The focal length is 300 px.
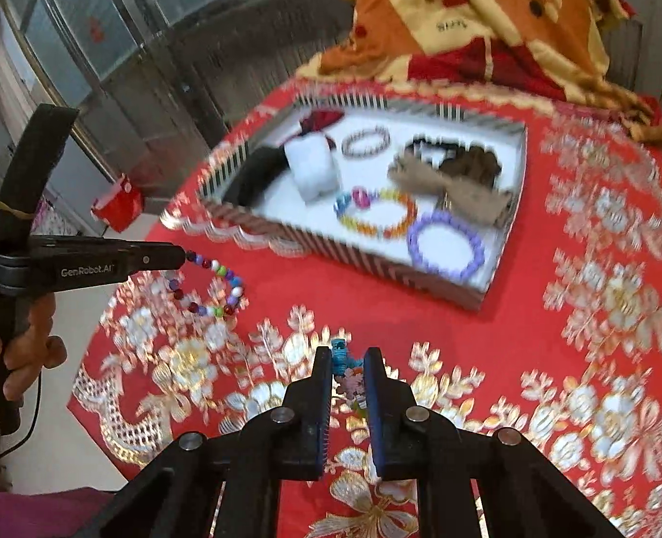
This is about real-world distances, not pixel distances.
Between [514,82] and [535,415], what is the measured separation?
1.581 ft

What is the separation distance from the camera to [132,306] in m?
0.316

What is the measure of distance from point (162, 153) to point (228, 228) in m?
1.561

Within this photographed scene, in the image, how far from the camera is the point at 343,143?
13.87 inches

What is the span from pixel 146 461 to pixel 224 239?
0.254 metres

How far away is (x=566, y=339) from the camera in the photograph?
170mm

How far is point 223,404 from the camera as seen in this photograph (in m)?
0.220

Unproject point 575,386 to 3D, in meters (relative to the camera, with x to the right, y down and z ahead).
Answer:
(0.177, 0.083, 0.150)

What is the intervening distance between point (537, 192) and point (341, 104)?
0.286 metres

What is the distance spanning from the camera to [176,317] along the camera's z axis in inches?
11.18

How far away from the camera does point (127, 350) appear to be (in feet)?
0.923

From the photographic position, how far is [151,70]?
2.791ft

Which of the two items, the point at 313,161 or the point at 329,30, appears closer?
the point at 313,161

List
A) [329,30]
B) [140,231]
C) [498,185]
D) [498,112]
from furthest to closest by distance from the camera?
1. [140,231]
2. [329,30]
3. [498,112]
4. [498,185]

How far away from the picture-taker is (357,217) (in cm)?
28.3

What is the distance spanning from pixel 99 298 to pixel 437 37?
2.381m

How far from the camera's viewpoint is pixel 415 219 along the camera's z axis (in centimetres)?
26.1

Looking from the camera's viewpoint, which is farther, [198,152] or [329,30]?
[198,152]

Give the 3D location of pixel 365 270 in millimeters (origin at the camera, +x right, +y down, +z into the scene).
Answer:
(29, 2, 251)

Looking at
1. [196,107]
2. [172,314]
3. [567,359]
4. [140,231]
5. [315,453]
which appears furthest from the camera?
[140,231]

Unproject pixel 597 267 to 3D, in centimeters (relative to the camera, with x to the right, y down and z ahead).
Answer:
(23.8, -0.4, 18.8)

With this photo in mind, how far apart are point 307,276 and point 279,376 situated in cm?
9.0

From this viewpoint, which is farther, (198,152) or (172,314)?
(198,152)
